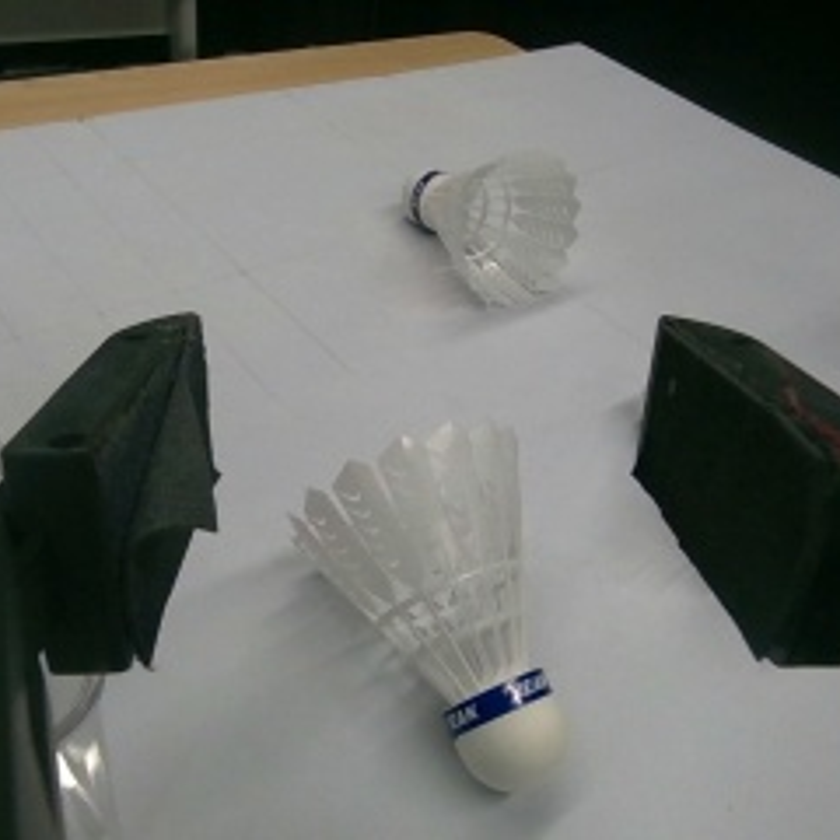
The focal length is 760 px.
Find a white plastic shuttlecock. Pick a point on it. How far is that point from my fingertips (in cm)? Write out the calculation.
Where the fingertips would meet: pixel (422, 388), depth ≈ 10.8 cm
White plastic shuttlecock: pixel (498, 211), depth ≈ 31.4 cm
Forward = object depth - fingertip depth = 31.4 - 10.8 = 20.6 cm
Right of the fingertips ≈ 4.0 cm
Down from the fingertips ≈ -8.2 cm
Total distance = sqrt(forward^2 + right^2 + down^2) = sqrt(20.6^2 + 4.0^2 + (-8.2)^2) = 22.5 cm
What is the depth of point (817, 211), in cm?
45.4
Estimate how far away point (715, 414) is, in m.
0.093
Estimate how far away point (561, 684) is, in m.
0.198
